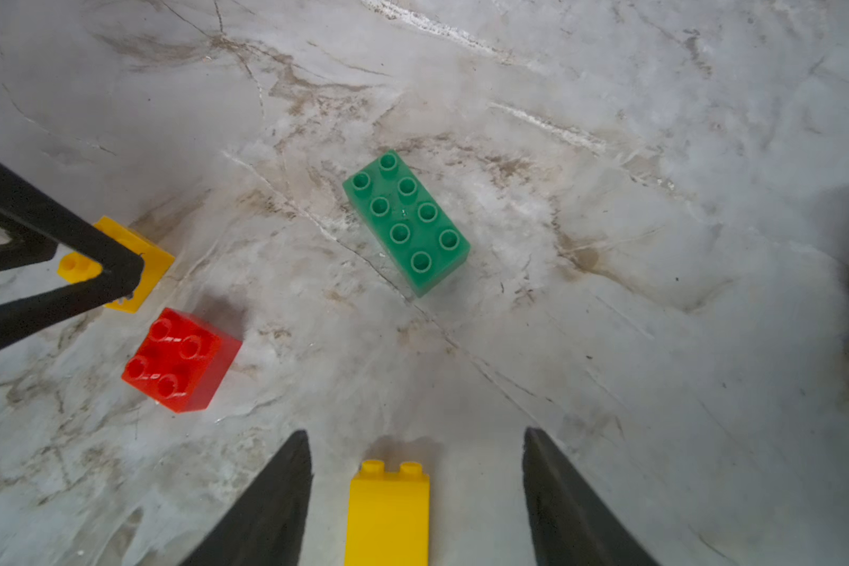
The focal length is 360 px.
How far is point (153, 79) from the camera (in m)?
0.224
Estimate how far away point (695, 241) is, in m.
0.183
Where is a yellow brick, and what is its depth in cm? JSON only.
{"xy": [389, 498], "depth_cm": 13.9}
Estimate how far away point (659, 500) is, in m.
0.150
